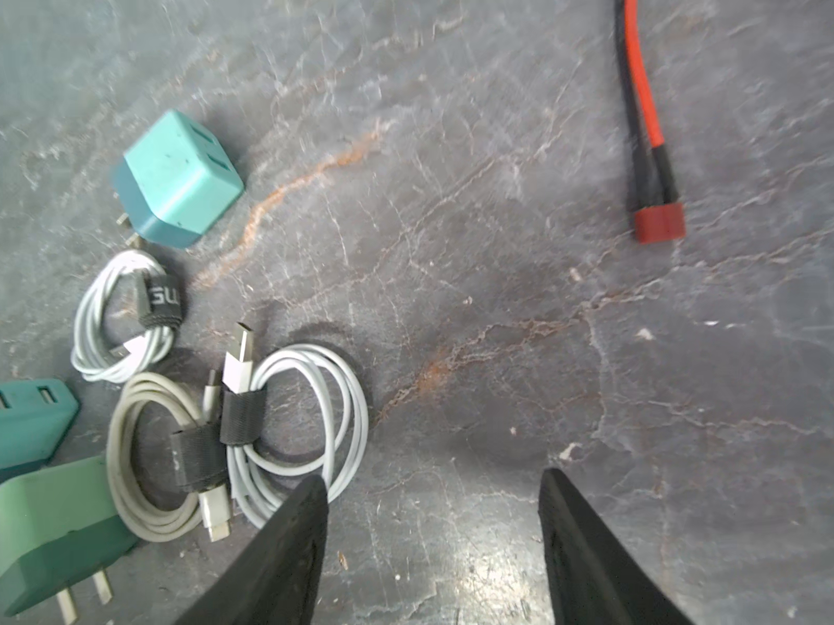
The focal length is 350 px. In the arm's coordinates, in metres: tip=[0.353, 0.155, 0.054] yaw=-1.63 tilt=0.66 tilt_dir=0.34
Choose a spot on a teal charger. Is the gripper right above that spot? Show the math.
Teal charger: pixel (178, 183)
Spot straight below the gripper: (461, 458)
Gap right in the picture: about -0.119 m
Gap up in the picture: about 0.106 m
Picture right, in the arm's axes = (cos(yaw), sin(yaw)) = (cos(-1.63), sin(-1.63)) = (-0.059, -0.998)
Picture up, in the arm's axes = (-sin(yaw), cos(yaw)) = (0.998, -0.059)
Move = gap right * picture right + gap up * picture up = -0.119 * (-0.059, -0.998) + 0.106 * (0.998, -0.059) = (0.113, 0.113) m
Goal = tip + move = (0.353, 0.155) + (0.113, 0.113) = (0.466, 0.268) m
Distance to move = sqrt(0.113^2 + 0.113^2) = 0.160 m
Lined up (within 0.02 m)? 0.160 >= 0.02, so no
